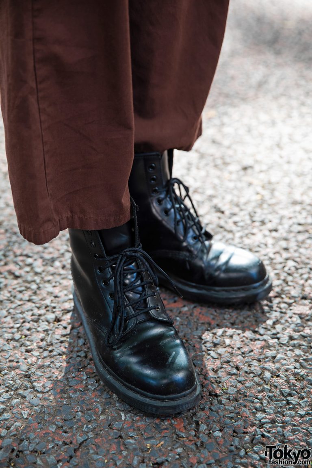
Width of the black leather boot at <130, 321> please.
About 4.1 inches.
How wide does the thick rubber sole at <131, 393> measure?
About 3.7 inches.
Give the 3D distance separating the black leather boot at <130, 321> and the thick rubber sole at <131, 393>.
About 3.6 inches.
